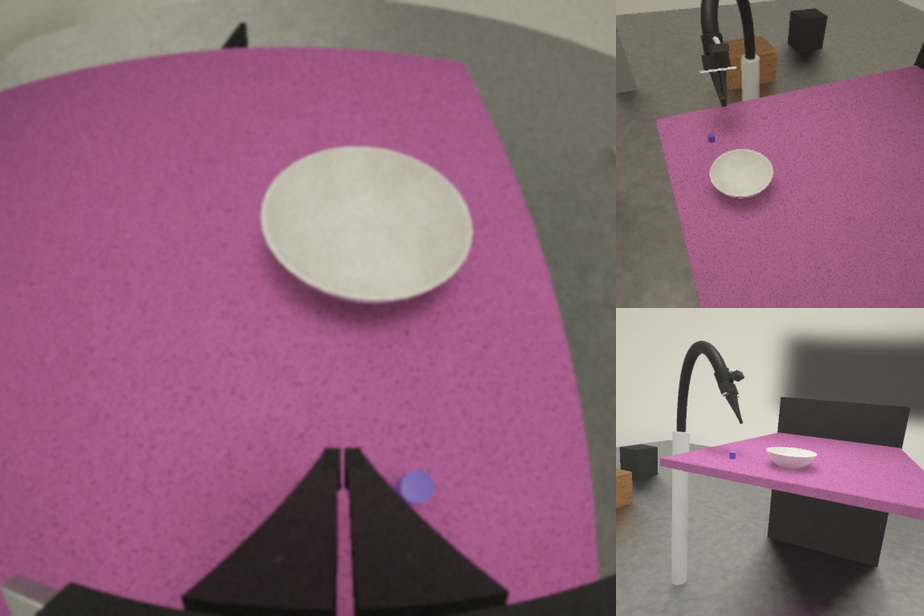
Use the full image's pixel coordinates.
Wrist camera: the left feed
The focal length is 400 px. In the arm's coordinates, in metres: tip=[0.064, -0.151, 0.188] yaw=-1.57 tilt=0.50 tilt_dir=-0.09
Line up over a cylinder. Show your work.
Cylinder: at (414, 486)
Going straight down, the gripper lands at: (333, 486)
Gap right in the picture ≈ 0.052 m
Gap up in the picture ≈ -0.004 m
Picture right, in the arm's axes = (cos(yaw), sin(yaw)) = (cos(-1.57), sin(-1.57)) = (0.001, -1.000)
Picture up, in the arm's axes = (-sin(yaw), cos(yaw)) = (1.000, 0.001)
Move = gap right · picture right + gap up · picture up = 0.052 · (0.001, -1.000) + (-0.004) · (1.000, 0.001) = (-0.004, -0.052) m
Target = tip + move = (0.064, -0.151) + (-0.004, -0.052) = (0.060, -0.203) m
Length of the move = √((-0.004)² + (-0.052)²) = 0.052 m
Lined up before the move (within 0.02 m)? 0.052 ≥ 0.02, so no
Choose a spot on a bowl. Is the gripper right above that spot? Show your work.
Bowl: at (366, 225)
Going straight down, the gripper lands at: (333, 486)
Gap right in the picture ≈ 0.032 m
Gap up in the picture ≈ 0.238 m
Picture right, in the arm's axes = (cos(yaw), sin(yaw)) = (cos(-1.57), sin(-1.57)) = (0.001, -1.000)
Picture up, in the arm's axes = (-sin(yaw), cos(yaw)) = (1.000, 0.001)
Move = gap right · picture right + gap up · picture up = 0.032 · (0.001, -1.000) + 0.238 · (1.000, 0.001) = (0.238, -0.032) m
Target = tip + move = (0.064, -0.151) + (0.238, -0.032) = (0.302, -0.183) m
Length of the move = √(0.238² + (-0.032)²) = 0.240 m
Lined up (within 0.02 m)? 0.240 ≥ 0.02, so no
